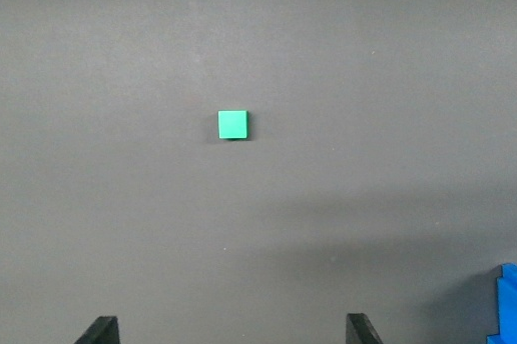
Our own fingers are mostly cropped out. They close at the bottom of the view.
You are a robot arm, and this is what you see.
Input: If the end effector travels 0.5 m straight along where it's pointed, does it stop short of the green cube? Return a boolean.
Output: False
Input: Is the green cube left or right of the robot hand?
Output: Left.
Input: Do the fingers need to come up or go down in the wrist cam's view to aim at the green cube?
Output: Up.
